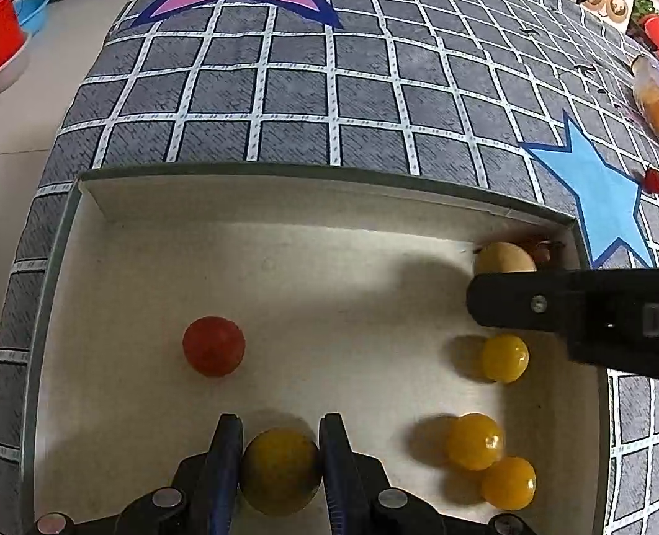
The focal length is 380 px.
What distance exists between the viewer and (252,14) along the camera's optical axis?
225mm

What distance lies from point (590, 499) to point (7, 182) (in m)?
1.18

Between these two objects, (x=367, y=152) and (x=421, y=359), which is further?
(x=367, y=152)

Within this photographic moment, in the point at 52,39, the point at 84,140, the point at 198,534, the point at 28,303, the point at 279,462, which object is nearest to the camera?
the point at 198,534

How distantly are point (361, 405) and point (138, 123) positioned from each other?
0.564 ft

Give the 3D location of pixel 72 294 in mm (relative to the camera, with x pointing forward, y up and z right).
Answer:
(118, -7, -94)

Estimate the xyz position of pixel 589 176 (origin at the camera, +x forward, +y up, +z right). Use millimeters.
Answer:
(211, 68, 177)

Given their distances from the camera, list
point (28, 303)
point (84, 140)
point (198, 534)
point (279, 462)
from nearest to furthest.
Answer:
point (198, 534) → point (279, 462) → point (28, 303) → point (84, 140)

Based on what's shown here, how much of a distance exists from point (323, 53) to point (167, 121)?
10.4 cm

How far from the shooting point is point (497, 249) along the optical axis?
0.466 ft

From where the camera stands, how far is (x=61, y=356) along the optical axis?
10.9 cm

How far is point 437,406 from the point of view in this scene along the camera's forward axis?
136mm

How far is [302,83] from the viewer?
197 mm

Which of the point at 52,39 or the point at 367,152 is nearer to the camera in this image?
the point at 367,152

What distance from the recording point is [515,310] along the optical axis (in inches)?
4.48

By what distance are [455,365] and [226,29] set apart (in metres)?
0.24

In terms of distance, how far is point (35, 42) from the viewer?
984 mm

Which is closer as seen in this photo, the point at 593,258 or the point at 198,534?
the point at 198,534

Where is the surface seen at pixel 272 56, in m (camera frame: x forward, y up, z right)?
(0.204, 0.128, -0.029)

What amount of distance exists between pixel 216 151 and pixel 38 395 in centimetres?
13.1

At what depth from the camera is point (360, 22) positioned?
0.23 meters

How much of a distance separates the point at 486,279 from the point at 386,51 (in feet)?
0.57

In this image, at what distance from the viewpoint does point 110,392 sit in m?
0.12
